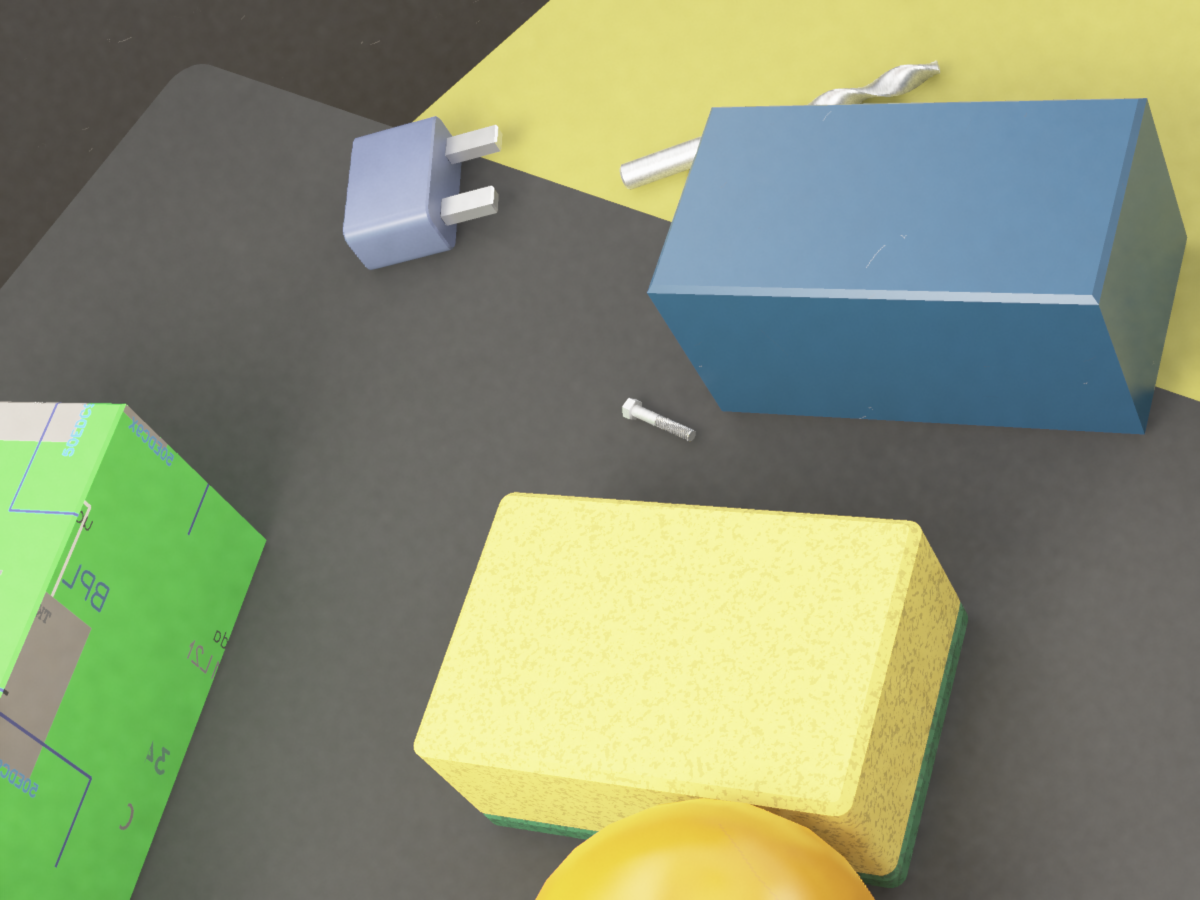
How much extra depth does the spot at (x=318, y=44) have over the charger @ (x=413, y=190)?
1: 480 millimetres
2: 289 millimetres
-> 2
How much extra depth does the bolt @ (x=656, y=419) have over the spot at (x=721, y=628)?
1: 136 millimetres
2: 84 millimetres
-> 2
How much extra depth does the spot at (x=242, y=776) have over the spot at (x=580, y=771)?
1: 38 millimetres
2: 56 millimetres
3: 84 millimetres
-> 3
